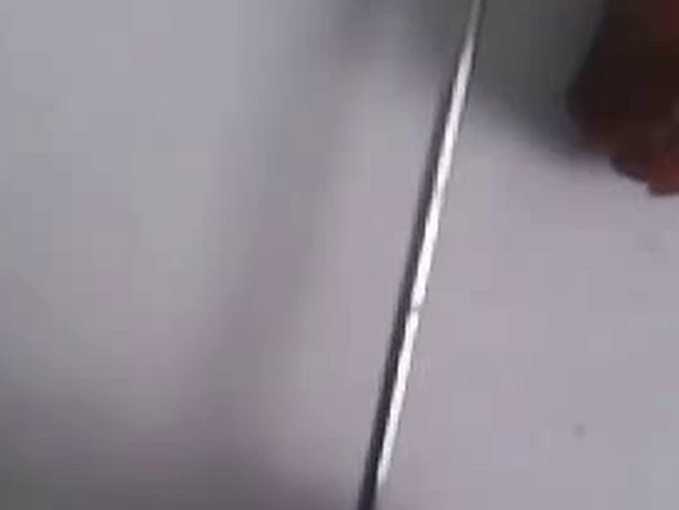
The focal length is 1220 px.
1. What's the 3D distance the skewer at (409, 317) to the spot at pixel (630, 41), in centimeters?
3.6 centimeters
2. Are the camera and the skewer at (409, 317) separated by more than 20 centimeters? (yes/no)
no
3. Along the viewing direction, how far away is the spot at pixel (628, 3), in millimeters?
101 millimeters
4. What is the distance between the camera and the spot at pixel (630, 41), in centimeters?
10.1 centimeters
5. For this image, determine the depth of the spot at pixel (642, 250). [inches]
4.8 inches
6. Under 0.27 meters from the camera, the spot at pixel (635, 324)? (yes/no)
yes
